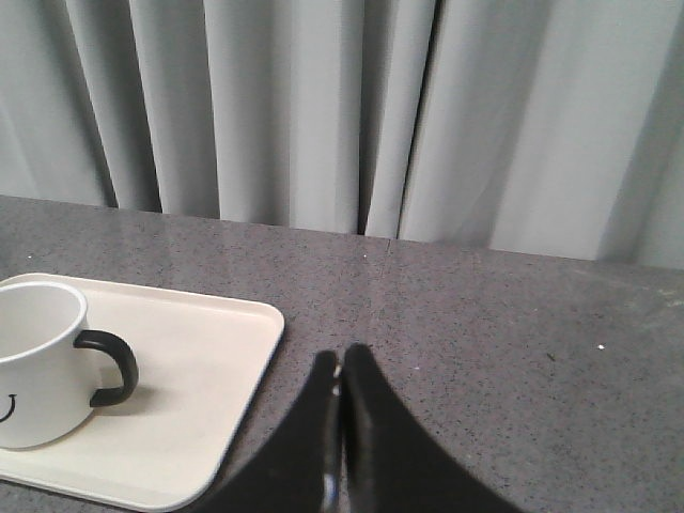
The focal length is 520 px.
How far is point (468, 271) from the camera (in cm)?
60.3
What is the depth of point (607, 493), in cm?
36.0
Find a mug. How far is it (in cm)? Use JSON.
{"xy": [39, 363], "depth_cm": 34.4}
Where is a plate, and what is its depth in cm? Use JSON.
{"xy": [203, 428], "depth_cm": 39.6}
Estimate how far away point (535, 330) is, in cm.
51.2
